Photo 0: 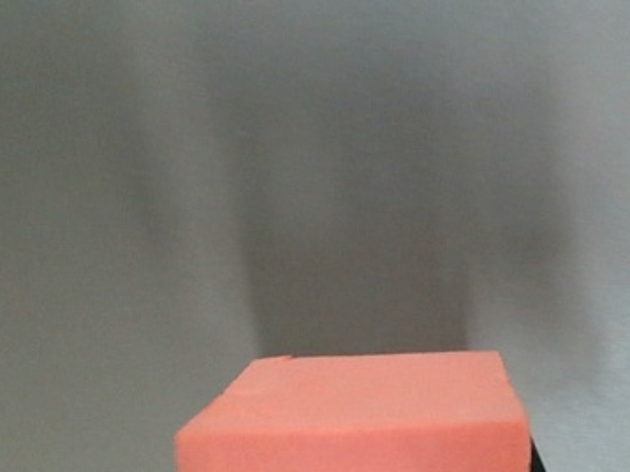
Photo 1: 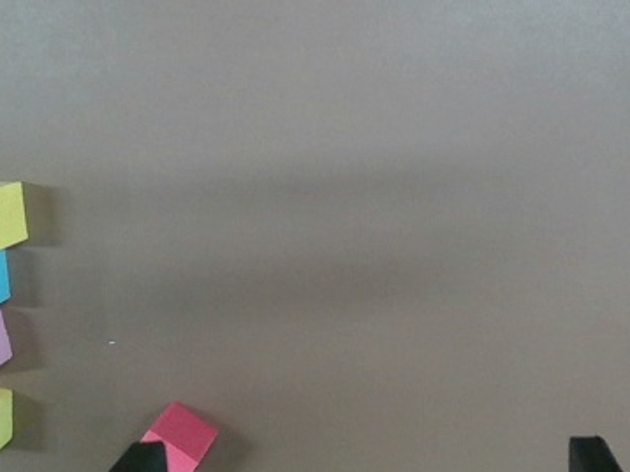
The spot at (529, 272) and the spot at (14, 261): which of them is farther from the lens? The spot at (14, 261)
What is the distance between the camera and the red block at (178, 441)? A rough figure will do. 718 mm
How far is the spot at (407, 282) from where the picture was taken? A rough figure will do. 673 mm
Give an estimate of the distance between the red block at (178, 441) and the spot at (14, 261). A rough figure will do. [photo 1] 252 mm
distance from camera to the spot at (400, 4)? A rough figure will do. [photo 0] 223 mm
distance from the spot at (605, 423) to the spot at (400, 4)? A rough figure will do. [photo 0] 152 mm
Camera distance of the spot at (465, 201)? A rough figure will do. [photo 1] 641 mm
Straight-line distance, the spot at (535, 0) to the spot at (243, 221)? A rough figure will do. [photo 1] 349 mm
